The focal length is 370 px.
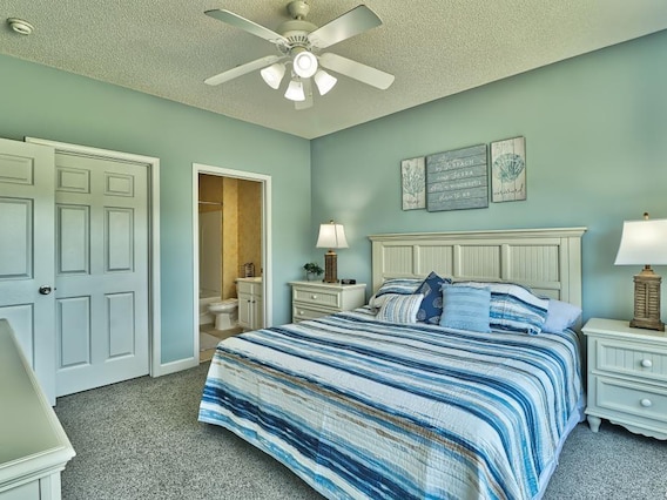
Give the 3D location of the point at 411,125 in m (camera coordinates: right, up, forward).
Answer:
(0.80, 1.27, 3.77)

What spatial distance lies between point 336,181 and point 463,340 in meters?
2.79

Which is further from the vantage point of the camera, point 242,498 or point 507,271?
point 507,271

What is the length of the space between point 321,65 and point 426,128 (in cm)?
174

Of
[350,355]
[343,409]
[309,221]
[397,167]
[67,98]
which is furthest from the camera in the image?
[309,221]

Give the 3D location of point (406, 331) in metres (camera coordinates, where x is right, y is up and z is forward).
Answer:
(0.49, -0.54, 2.45)

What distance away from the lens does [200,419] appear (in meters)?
2.32

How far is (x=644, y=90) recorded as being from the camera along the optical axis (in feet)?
8.11

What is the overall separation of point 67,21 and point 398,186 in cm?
292

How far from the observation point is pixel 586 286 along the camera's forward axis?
2702 millimetres

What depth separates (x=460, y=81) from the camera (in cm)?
309

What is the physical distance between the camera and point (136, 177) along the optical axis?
132 inches

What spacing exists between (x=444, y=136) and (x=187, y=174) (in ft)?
8.27

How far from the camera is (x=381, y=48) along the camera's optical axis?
2.58m

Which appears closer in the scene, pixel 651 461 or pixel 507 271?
pixel 651 461

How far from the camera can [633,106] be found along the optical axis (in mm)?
2504

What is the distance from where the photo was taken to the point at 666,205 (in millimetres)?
2409

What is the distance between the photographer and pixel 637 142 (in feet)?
8.18

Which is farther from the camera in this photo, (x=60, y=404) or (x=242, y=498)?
(x=60, y=404)

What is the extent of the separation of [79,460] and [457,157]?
351cm

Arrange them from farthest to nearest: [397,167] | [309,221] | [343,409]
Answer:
[309,221] > [397,167] > [343,409]

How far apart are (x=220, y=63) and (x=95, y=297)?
2168 millimetres

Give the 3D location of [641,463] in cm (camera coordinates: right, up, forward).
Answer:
(167, -116, 199)
